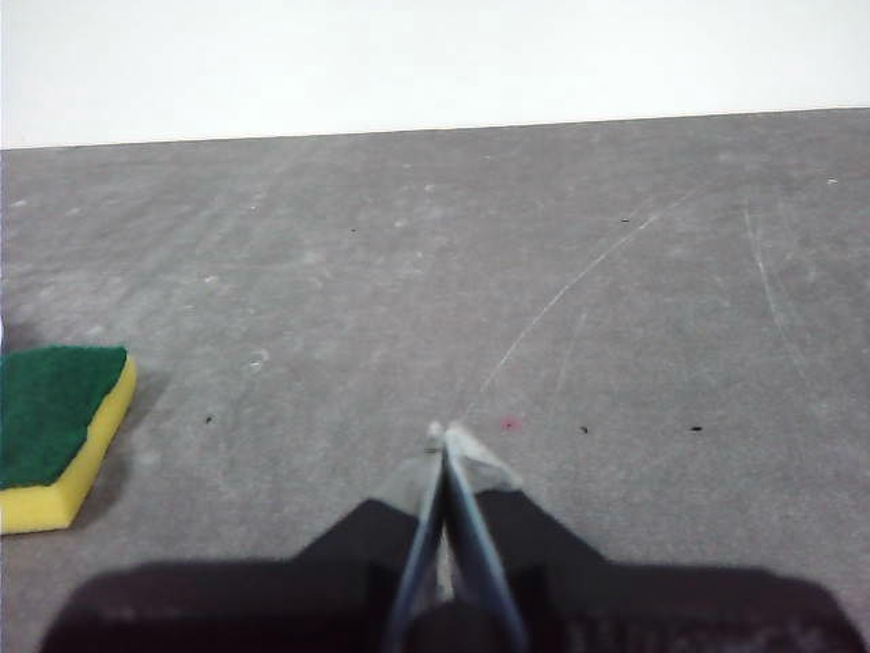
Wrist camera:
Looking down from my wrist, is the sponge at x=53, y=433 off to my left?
yes
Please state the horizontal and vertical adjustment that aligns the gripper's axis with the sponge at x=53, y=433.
It's 177 millimetres to the left and 75 millimetres down.
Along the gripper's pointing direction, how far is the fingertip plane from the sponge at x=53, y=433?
128 millimetres more.
